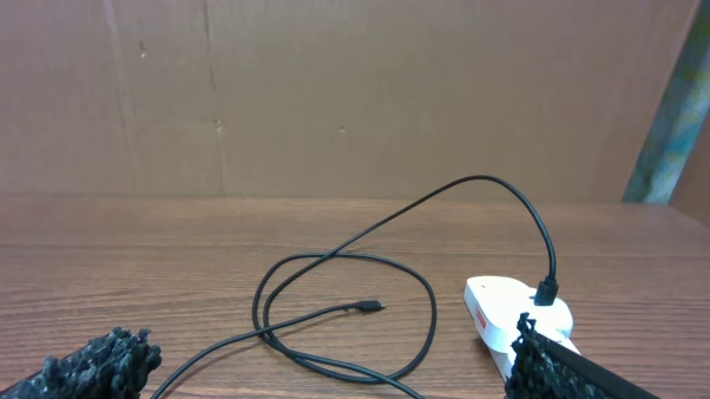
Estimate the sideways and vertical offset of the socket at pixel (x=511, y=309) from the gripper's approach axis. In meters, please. Right by 0.142 m; down by 0.128 m.
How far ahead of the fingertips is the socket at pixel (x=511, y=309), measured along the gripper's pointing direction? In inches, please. 6.9 in.
